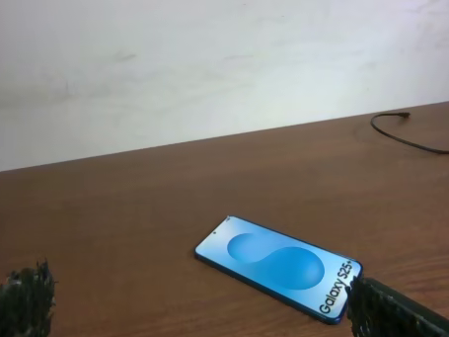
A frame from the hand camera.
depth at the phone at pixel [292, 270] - 314mm.
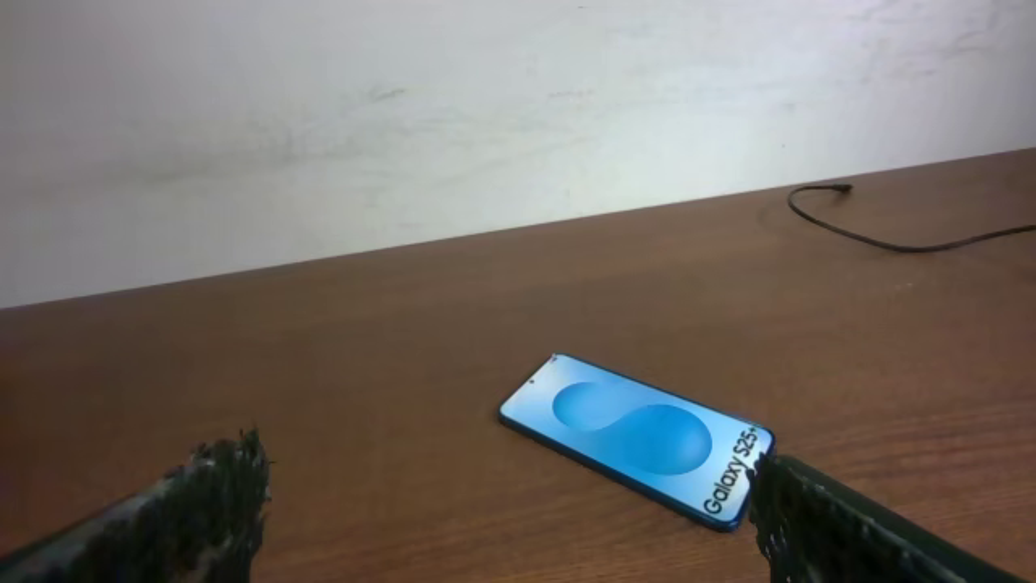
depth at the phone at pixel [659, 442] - 314mm.
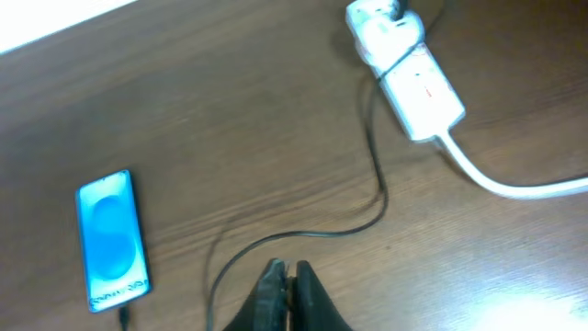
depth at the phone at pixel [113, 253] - 357mm.
